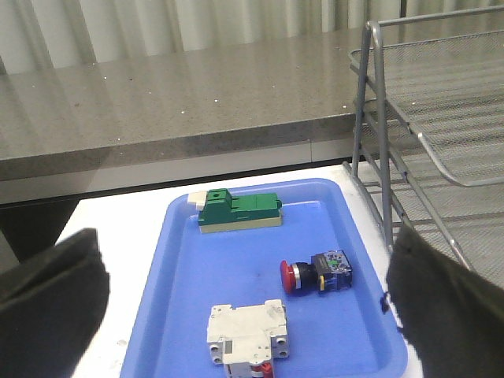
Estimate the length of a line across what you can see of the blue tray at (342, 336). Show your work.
Actual span ≈ 25.7 cm
Edge pixels: (148, 278), (376, 278)
Span in pixels = 376 - 148 = 228 px
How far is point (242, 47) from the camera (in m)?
1.129
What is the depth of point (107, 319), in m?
0.448
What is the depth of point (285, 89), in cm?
77.2
